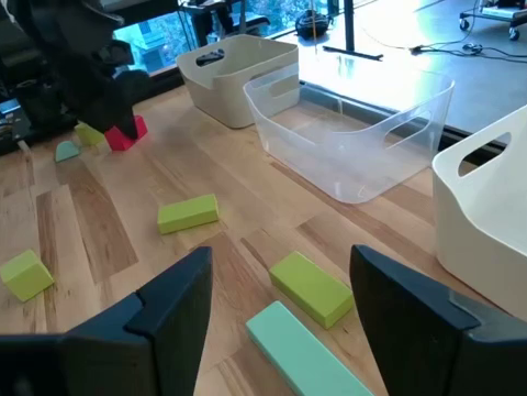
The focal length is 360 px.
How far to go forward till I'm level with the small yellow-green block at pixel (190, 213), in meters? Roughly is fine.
0.23 m
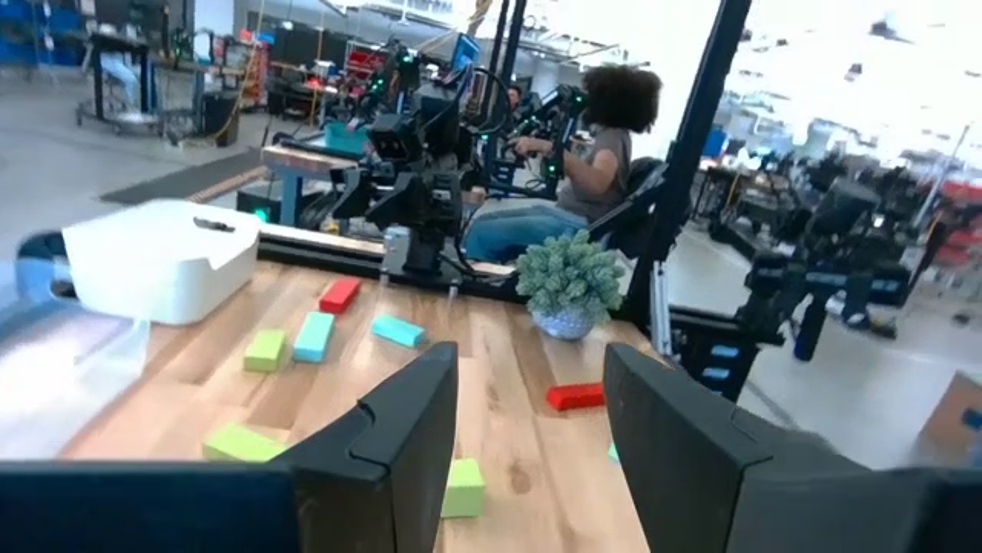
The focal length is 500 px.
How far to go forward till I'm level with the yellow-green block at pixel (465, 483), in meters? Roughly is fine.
0.19 m
